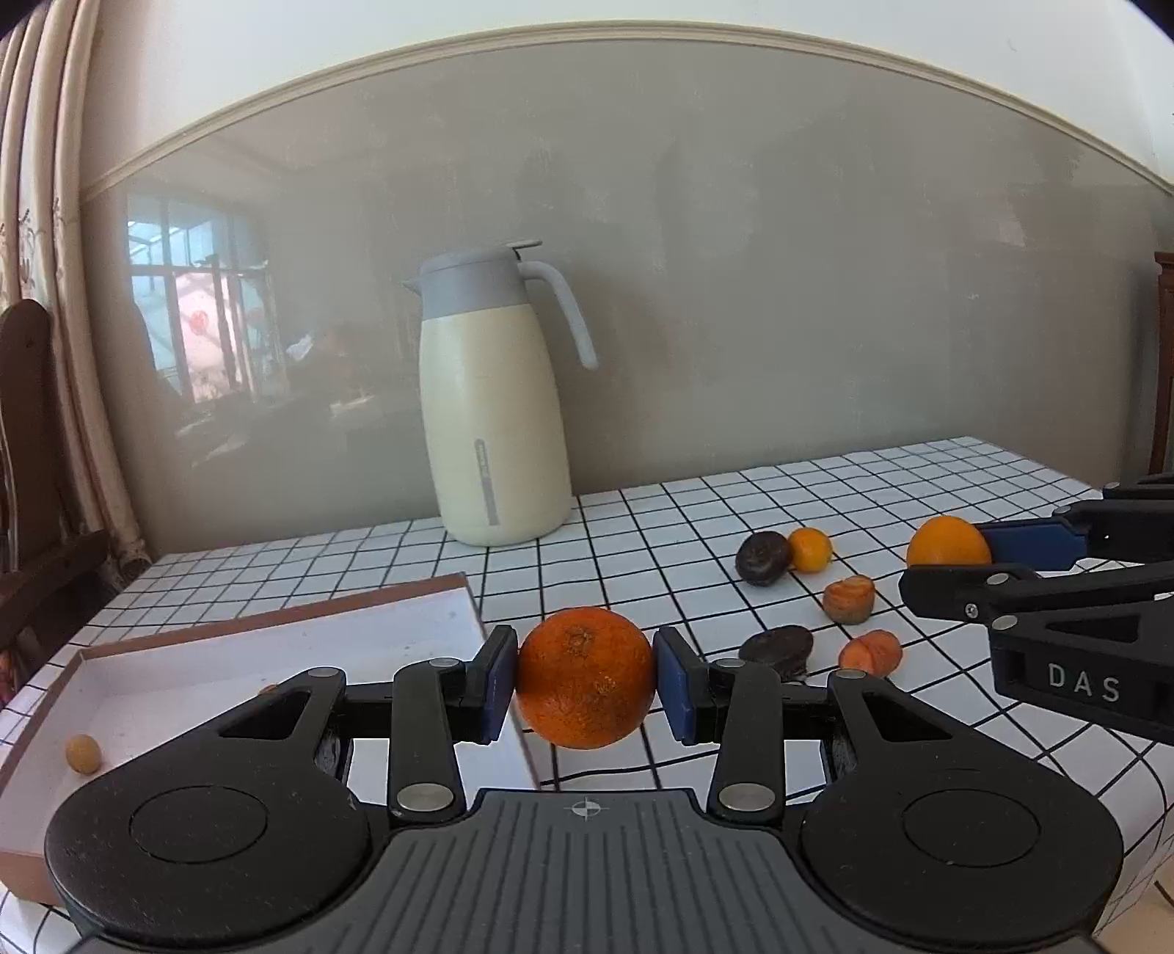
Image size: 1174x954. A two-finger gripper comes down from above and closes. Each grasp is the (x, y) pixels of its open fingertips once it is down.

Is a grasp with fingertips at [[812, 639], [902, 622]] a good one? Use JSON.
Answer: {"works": false, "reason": "misses"}

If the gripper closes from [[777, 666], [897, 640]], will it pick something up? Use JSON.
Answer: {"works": false, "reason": "misses"}

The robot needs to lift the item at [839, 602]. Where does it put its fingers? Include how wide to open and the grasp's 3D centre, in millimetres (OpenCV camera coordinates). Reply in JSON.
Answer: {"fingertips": [[802, 623], [893, 594]], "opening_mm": 77, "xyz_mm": [176, 68, 331]}

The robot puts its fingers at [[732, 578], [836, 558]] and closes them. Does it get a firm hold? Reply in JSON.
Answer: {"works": true}

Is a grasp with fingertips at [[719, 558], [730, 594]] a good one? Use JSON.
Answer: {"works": false, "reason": "misses"}

